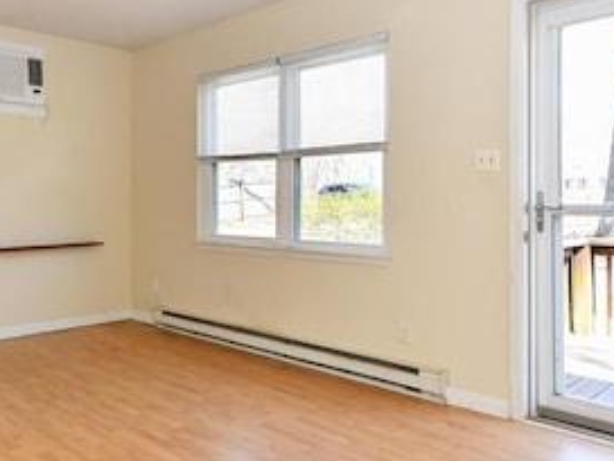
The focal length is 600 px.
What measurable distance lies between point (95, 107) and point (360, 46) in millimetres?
2416

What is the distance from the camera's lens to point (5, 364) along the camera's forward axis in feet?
12.1

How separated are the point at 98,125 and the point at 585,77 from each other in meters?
3.59

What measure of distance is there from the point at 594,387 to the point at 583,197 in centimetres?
93

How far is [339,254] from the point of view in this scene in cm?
396

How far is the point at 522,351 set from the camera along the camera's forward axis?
10.8 ft

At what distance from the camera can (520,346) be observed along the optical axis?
3.28 meters

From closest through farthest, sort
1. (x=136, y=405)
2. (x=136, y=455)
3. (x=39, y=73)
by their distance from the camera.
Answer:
1. (x=136, y=455)
2. (x=136, y=405)
3. (x=39, y=73)

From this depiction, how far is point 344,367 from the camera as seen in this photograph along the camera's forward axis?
153 inches

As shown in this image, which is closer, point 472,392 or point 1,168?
point 472,392

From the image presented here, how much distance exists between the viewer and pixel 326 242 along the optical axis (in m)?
4.12

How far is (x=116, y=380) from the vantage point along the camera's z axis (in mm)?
3513

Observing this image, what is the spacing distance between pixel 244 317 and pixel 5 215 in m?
2.03

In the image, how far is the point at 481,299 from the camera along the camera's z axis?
339 centimetres

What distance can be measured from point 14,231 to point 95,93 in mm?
1401

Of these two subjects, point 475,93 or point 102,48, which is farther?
point 102,48

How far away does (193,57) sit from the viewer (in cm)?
470

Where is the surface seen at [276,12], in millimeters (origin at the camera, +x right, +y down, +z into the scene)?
(-245, -1538, 4156)

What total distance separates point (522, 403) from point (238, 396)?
4.64ft

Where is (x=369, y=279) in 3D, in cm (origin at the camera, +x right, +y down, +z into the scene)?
(32, 28, 381)

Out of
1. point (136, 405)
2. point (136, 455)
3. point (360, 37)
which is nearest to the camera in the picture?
point (136, 455)

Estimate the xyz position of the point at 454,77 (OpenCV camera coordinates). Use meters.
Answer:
(0.74, -0.83, 3.41)
